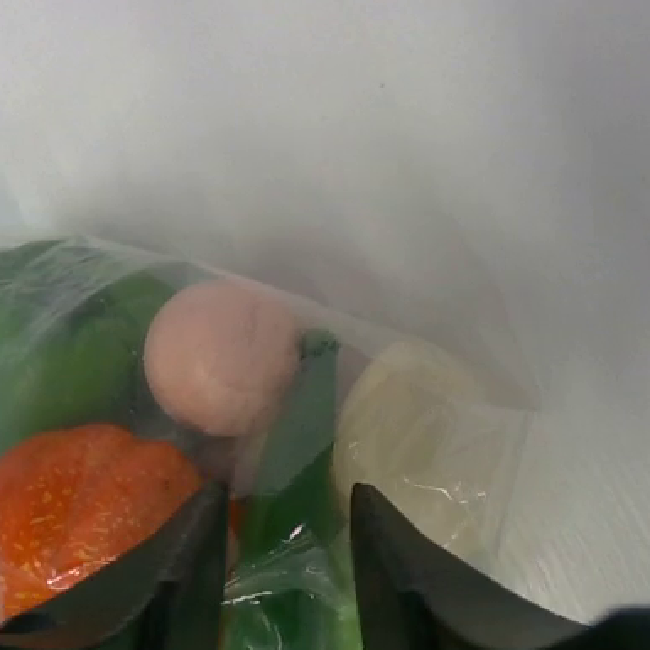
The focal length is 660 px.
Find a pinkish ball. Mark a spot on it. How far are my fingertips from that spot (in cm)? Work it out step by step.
Where the fingertips would meet: pixel (287, 498), depth ≈ 14.9 cm
Pinkish ball: pixel (223, 341), depth ≈ 17.5 cm
Ahead = object depth − fingertip depth = 17.5 − 14.9 = 2.6 cm
Right of the fingertips ≈ -1.7 cm
Down from the fingertips ≈ -3.8 cm
Straight-line distance = √(ahead² + right² + down²) = √(2.6² + (-1.7)² + (-3.8)²) = 4.9 cm
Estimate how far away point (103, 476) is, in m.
0.166
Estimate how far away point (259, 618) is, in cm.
16.5
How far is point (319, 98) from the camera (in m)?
0.201
